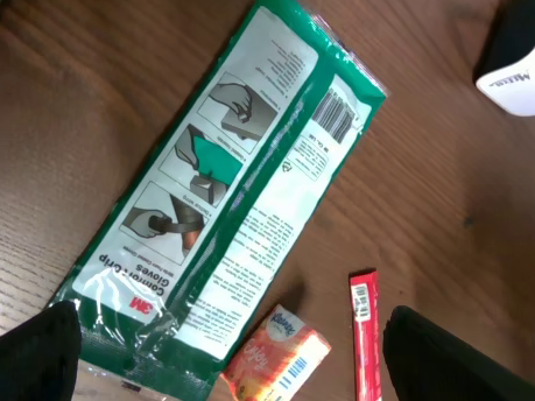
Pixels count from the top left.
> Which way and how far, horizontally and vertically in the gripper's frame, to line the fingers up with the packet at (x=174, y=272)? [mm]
Left by 42 mm, down by 96 mm.
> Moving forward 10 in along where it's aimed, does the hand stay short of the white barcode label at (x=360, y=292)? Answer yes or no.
No.
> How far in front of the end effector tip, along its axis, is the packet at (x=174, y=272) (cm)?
Approximately 14.4 cm.
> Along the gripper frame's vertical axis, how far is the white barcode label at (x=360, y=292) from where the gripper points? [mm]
Down by 159 mm.
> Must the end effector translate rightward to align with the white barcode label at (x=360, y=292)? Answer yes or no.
Yes.
